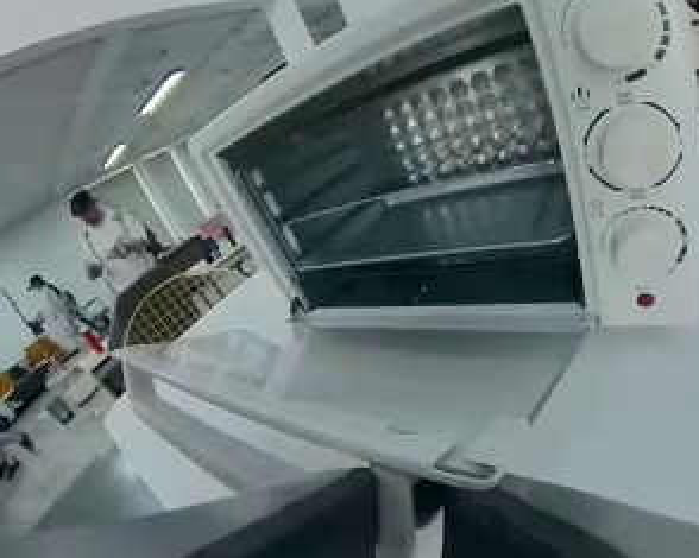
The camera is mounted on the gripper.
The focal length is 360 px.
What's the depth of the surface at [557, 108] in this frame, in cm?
approximately 15.9 centimetres

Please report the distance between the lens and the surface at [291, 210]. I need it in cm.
approximately 42.3 centimetres

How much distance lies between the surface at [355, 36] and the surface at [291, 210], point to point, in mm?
approximately 244 millimetres

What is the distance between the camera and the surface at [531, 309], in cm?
approximately 25.6 centimetres

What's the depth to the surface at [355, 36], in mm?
approximately 199 millimetres

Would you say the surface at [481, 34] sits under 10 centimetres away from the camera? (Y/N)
N

